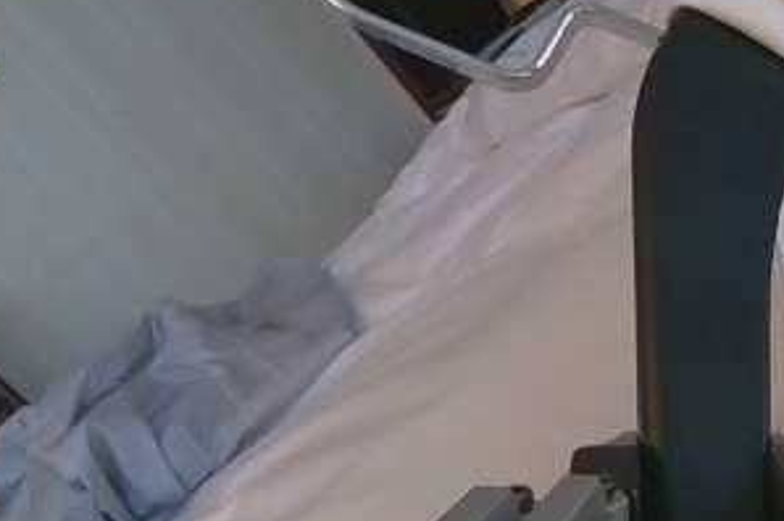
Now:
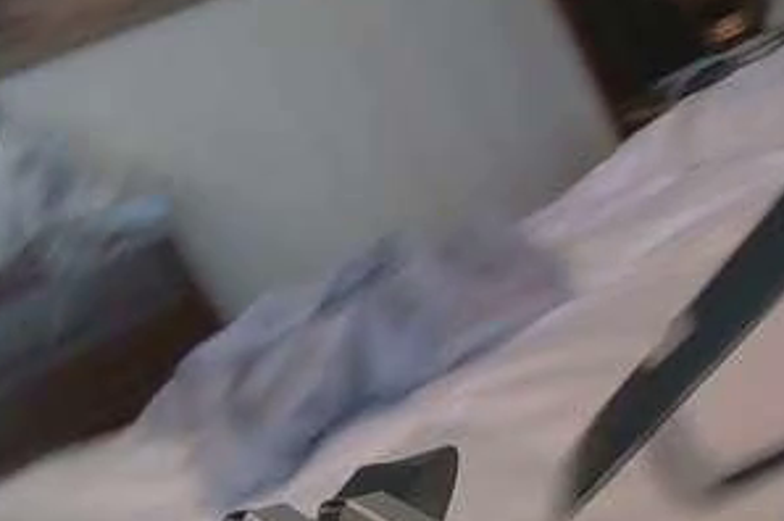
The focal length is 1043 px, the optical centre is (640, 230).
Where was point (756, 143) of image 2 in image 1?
[548, 108]
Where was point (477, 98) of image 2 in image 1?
[288, 130]
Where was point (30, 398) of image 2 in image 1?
out of view
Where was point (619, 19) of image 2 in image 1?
[417, 14]
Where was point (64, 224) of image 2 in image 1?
out of view
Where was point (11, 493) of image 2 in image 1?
out of view
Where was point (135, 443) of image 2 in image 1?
out of view
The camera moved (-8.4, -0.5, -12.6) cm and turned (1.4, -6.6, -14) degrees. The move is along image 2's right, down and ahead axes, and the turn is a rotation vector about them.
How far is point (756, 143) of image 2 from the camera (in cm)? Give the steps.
Same point in image 1: (548, 108)
Lens distortion: small
With the camera's turn undone = (548, 108) rotated by (-1.4, 6.6, 14) degrees = (696, 130)
Shift in x = 696 − 756 = -60 px
Pixels from centre = 696 − 640 = 56 px
Depth = (focal length × move right − pixels from centre × move ahead) / shift = (1043 × (-8.4) − 56 × (-12.6)) / (-60) = (-8761.2 − (-705.6)) / (-60) = -8055.6 / (-60) = 134.3 cm
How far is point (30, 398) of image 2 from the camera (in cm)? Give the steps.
Same point in image 1: out of view, so can't triangulate
Estimated depth ≈ 249.0 cm
